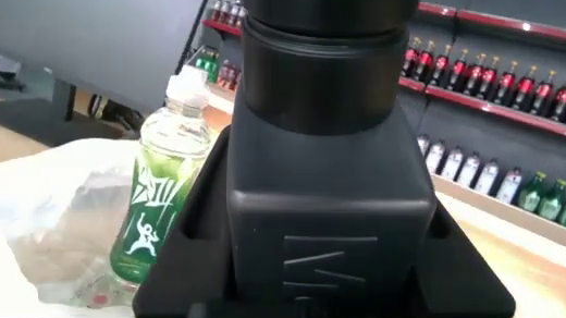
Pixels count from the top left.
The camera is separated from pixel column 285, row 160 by 7 centimeters.
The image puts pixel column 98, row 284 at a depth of 37 centimeters.
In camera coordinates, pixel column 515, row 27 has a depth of 158 centimeters.
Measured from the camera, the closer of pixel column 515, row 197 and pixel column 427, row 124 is pixel column 515, row 197.
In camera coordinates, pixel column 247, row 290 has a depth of 8 centimeters.
